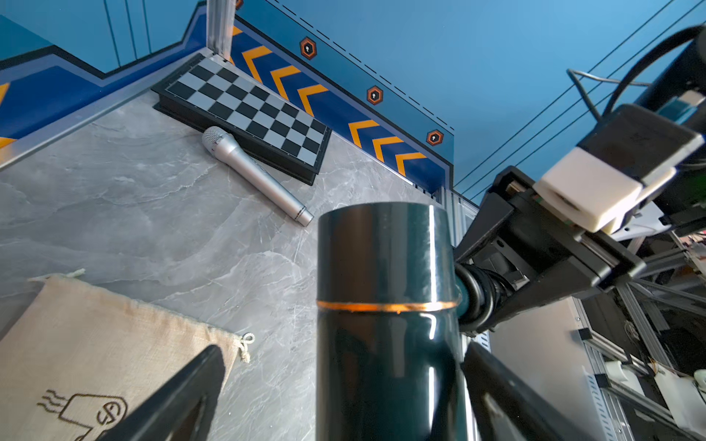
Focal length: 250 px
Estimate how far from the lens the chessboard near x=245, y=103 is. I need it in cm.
50.8cm

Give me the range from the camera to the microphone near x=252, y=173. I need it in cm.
43.9cm

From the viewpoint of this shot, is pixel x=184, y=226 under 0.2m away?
no

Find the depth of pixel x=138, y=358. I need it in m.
0.279m

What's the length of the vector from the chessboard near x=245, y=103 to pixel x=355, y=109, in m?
0.298m

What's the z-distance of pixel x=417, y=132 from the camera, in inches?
27.0in

